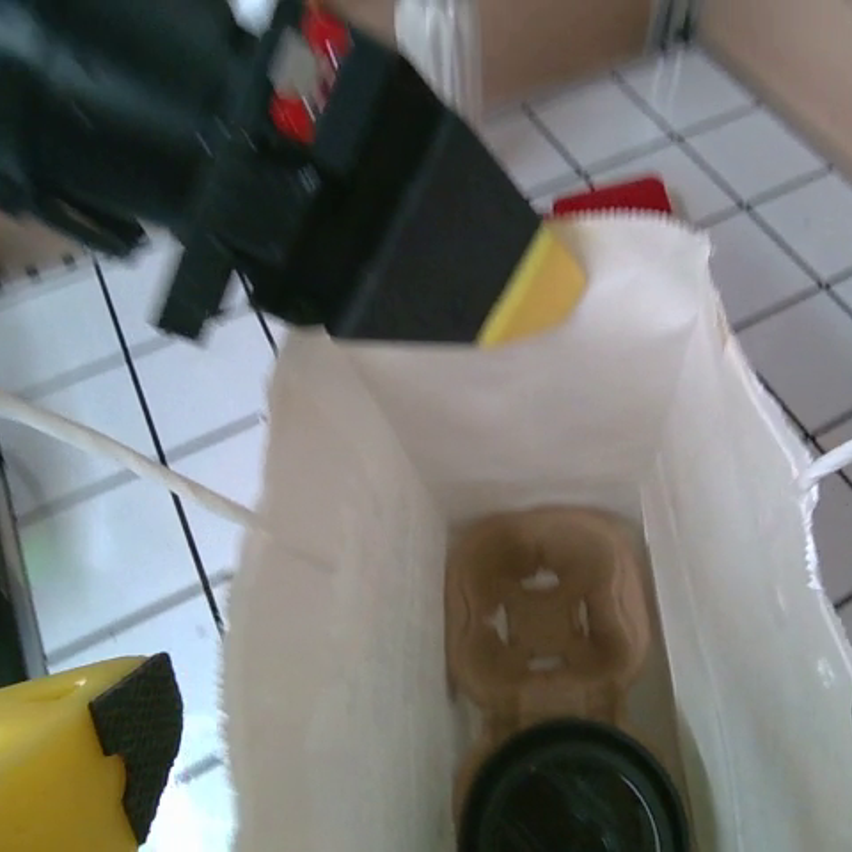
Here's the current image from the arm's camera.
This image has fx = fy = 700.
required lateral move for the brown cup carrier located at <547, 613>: Right
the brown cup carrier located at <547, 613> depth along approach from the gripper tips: 0.223 m
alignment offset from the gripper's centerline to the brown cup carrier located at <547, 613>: 0.022 m to the right, then 0.179 m down
